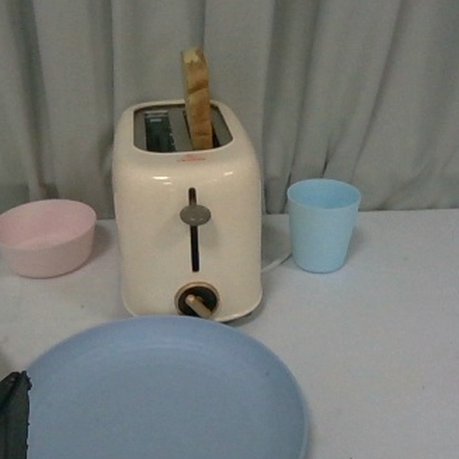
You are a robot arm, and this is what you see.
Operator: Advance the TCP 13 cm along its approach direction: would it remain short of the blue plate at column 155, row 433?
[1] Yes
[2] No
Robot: [1]
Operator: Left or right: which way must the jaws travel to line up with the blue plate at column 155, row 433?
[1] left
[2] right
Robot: [1]
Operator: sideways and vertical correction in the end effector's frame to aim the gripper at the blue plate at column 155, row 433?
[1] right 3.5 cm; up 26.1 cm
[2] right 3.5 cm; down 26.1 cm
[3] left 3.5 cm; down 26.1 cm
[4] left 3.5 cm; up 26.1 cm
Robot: [3]
